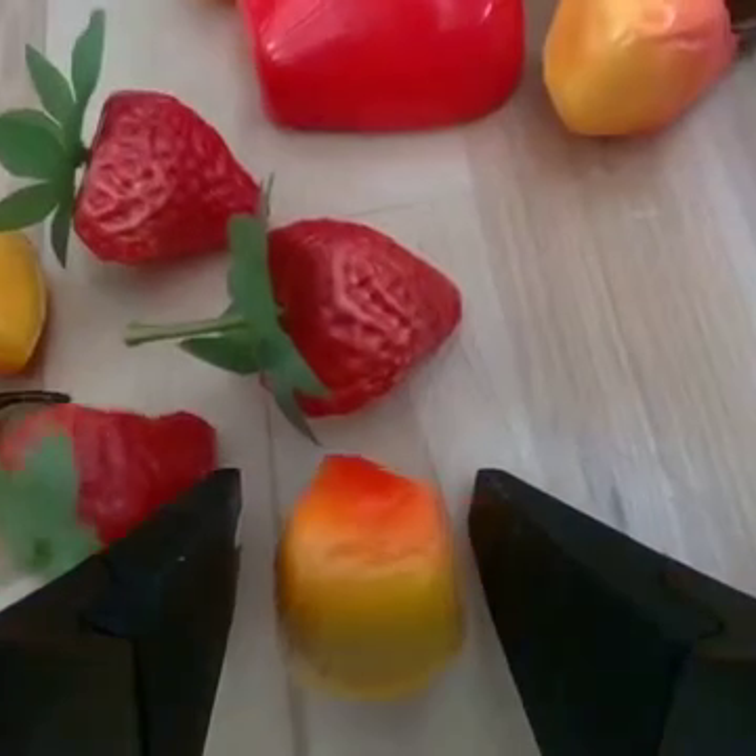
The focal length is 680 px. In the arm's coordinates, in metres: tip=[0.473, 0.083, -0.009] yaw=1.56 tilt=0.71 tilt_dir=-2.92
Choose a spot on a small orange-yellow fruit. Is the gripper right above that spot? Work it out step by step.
Small orange-yellow fruit: at (368, 572)
Where the gripper would land: (360, 495)
Offset right in the image ≈ 0.003 m
Offset up in the image ≈ -0.013 m
Image right, in the arm's axes = (cos(yaw), sin(yaw)) = (cos(1.56), sin(1.56)) = (0.011, 1.000)
Image up, in the arm's axes = (-sin(yaw), cos(yaw)) = (-1.000, 0.011)
Move = offset right * image right + offset up * image up = 0.003 * (0.011, 1.000) + (-0.013) * (-1.000, 0.011) = (0.013, 0.003) m
New position = tip + move = (0.473, 0.083) + (0.013, 0.003) = (0.486, 0.086) m
Distance to move = sqrt(0.013^2 + 0.003^2) = 0.013 m
Lined up (within 0.02 m)? 0.013 < 0.02, so yes
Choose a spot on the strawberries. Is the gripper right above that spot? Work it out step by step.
Strawberries: at (337, 313)
Where the gripper would land: (360, 495)
Offset right in the image ≈ 0.000 m
Offset up in the image ≈ 0.023 m
Image right, in the arm's axes = (cos(yaw), sin(yaw)) = (cos(1.56), sin(1.56)) = (0.011, 1.000)
Image up, in the arm's axes = (-sin(yaw), cos(yaw)) = (-1.000, 0.011)
Move = offset right * image right + offset up * image up = 0.000 * (0.011, 1.000) + 0.023 * (-1.000, 0.011) = (-0.023, 0.000) m
New position = tip + move = (0.473, 0.083) + (-0.023, 0.000) = (0.450, 0.083) m
Distance to move = sqrt((-0.023)^2 + 0.000^2) = 0.023 m
Lined up (within 0.02 m)? 0.023 >= 0.02, so no
